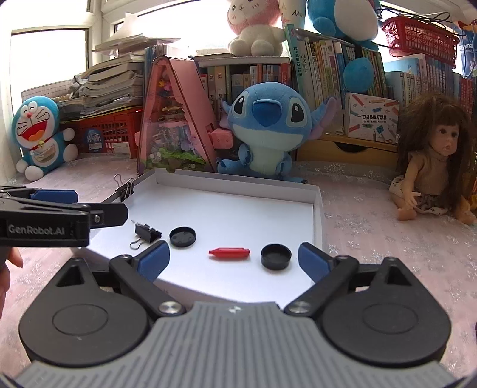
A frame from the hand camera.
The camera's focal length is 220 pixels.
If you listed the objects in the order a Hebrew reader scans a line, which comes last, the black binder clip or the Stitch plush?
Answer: The black binder clip.
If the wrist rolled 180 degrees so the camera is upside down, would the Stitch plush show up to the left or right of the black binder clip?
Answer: Left.
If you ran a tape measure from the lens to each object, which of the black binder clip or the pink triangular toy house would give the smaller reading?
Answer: The black binder clip.
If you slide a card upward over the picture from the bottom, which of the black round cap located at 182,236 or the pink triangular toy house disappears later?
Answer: The pink triangular toy house.
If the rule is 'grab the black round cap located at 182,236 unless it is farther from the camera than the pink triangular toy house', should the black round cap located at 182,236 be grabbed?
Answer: Yes.
